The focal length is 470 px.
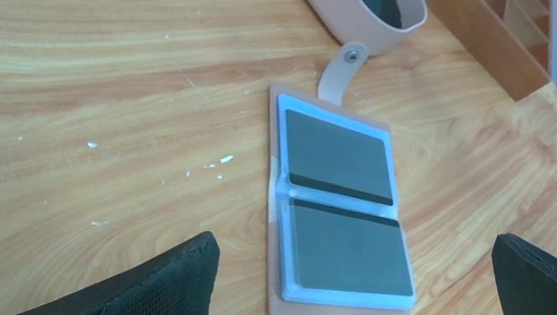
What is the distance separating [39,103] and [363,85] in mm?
234

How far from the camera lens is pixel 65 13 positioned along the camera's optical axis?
0.888 feet

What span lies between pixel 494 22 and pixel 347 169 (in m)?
0.306

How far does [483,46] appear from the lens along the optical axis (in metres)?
0.515

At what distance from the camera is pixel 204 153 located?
27.5cm

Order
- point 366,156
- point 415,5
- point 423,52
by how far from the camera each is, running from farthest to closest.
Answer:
point 423,52 > point 415,5 > point 366,156

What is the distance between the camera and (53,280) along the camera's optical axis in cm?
20.8

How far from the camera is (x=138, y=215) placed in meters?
0.239

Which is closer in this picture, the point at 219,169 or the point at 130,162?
the point at 130,162

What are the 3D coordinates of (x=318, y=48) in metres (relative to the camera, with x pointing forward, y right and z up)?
(0.374, 0.033, 0.085)

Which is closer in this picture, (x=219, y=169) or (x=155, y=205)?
(x=155, y=205)

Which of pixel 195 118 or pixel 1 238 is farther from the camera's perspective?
pixel 195 118

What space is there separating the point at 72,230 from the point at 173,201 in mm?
49

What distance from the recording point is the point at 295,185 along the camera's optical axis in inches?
11.16

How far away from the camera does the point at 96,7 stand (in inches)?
11.13

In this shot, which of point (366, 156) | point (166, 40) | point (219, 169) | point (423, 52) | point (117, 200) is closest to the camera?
point (117, 200)

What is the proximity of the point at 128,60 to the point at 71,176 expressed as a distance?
0.077 meters

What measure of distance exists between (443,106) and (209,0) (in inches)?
9.33

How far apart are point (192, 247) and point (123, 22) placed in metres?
0.196

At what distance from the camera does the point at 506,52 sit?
50.7cm

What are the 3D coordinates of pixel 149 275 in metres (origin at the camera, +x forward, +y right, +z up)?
(0.108, -0.028, -0.026)

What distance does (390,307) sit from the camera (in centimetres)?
28.1

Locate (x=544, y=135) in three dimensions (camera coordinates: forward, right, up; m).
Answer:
(0.546, 0.333, 0.028)
